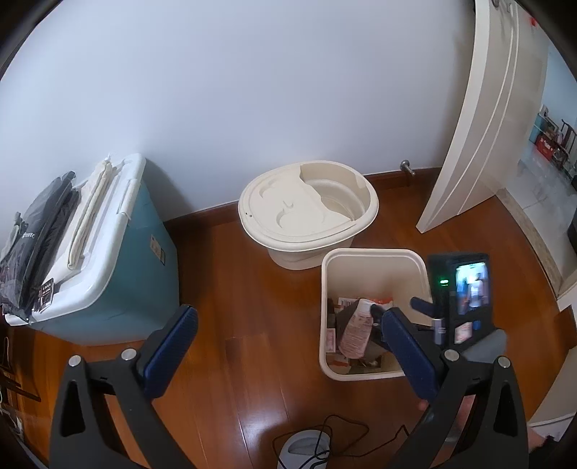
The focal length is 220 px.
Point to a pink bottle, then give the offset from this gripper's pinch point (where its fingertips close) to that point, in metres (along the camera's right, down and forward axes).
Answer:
(357, 327), offset (0.145, 0.135, 0.300)

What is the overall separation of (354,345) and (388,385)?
21.6 centimetres

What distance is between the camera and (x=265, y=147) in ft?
2.173

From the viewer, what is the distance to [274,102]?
0.548m

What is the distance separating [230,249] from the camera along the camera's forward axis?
770mm

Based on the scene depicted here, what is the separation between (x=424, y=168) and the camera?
0.903 meters

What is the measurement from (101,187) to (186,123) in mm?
290

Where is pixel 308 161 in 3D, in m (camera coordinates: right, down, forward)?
(0.072, -0.288, 0.745)

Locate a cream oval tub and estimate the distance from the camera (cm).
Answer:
(307, 209), 59.3 cm

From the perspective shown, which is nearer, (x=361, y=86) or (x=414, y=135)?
(x=361, y=86)

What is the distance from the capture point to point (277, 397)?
0.487 m

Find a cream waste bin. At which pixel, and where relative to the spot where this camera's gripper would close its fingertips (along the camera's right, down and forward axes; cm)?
(375,254), offset (17.5, -1.5, 29.4)

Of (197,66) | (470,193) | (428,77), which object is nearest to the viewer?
(197,66)

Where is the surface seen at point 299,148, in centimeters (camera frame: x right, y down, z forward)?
(3.9, -31.6, 69.8)

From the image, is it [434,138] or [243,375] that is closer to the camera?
[243,375]

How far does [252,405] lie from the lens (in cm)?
47.5

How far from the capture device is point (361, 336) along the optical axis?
1.384 ft

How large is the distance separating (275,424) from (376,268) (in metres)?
0.463

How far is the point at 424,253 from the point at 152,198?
3.259 feet

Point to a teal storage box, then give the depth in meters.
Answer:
(137, 274), 0.427 meters

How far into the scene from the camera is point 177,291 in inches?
26.44
